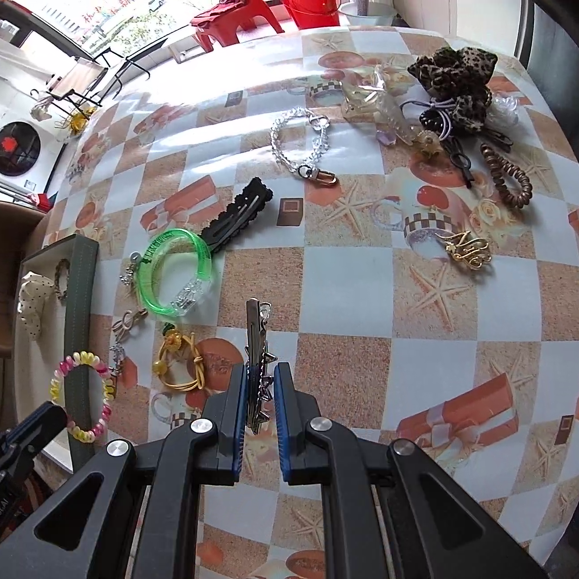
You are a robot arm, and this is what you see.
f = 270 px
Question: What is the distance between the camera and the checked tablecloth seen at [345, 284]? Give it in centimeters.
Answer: Its depth is about 18.5 cm.

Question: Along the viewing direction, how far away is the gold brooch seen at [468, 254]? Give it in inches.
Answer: Around 5.9 in.

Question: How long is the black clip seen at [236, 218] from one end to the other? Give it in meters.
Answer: Approximately 0.069 m.

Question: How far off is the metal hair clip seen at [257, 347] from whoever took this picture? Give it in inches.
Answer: It's 4.9 in away.

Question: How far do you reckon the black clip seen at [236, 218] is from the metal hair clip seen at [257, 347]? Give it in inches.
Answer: Somewhere around 5.1 in.

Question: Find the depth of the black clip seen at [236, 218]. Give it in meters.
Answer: 0.217 m.

